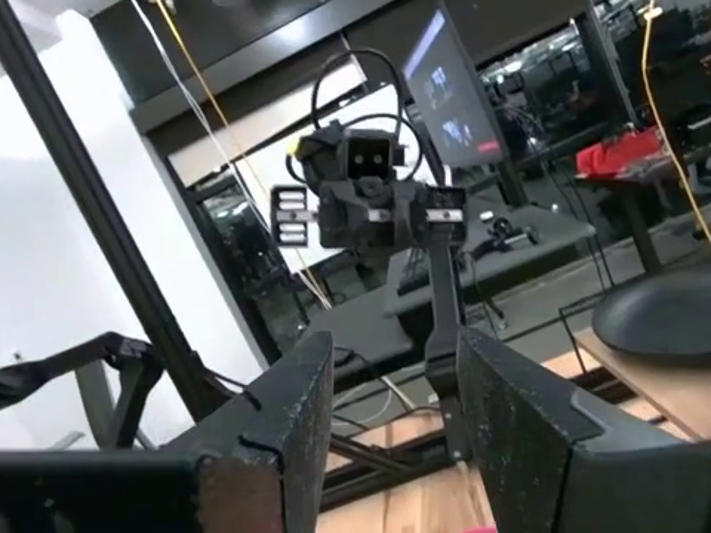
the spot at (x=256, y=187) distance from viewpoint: 358.8 cm
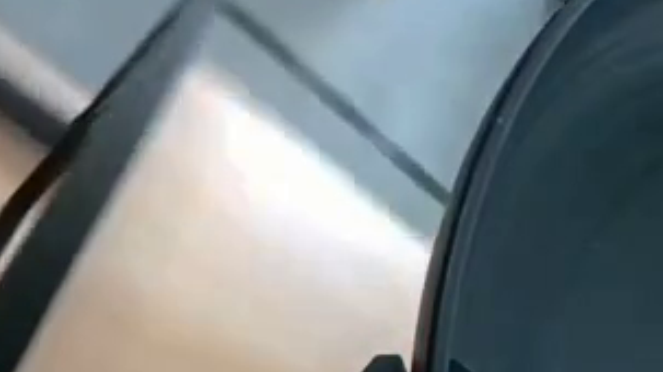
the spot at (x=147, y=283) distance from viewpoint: 39.0 cm
